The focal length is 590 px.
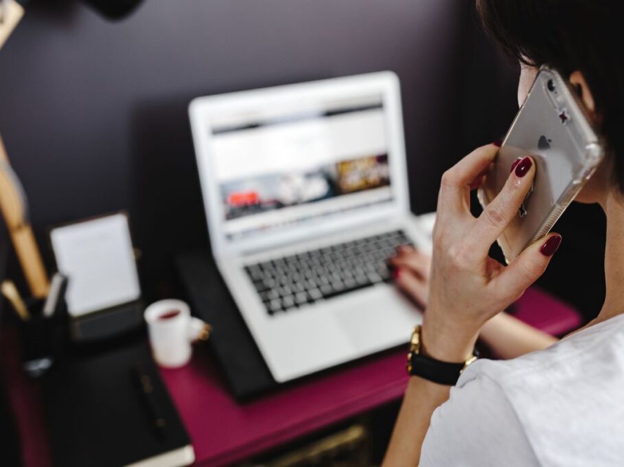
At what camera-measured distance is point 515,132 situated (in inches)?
22.3

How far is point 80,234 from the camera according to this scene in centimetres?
101

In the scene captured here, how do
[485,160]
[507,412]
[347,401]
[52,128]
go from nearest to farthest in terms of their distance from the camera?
[507,412], [485,160], [347,401], [52,128]

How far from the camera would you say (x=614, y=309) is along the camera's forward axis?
0.50 metres

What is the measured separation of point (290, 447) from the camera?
148 centimetres

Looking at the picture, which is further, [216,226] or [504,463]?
[216,226]

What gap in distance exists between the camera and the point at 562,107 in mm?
459

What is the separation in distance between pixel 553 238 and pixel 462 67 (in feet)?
3.03

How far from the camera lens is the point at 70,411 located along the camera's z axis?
0.85 metres

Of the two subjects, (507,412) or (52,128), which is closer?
(507,412)

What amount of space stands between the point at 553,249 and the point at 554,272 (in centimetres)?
41

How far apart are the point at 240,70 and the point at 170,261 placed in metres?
0.42

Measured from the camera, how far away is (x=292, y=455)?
1410mm

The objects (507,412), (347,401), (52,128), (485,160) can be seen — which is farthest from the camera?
(52,128)

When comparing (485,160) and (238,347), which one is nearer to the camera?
(485,160)

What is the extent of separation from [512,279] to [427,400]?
0.19 meters

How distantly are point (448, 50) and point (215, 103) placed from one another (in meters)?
0.57

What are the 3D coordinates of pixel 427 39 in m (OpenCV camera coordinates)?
(0.25, -0.42, 1.30)

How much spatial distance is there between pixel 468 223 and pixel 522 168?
82 millimetres

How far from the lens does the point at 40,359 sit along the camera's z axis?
937 mm

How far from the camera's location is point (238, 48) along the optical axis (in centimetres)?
114

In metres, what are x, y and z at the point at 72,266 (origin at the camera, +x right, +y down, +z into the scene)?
(-0.41, 0.06, 1.02)

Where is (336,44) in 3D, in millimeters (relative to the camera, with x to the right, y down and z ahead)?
(51, -391, 1229)
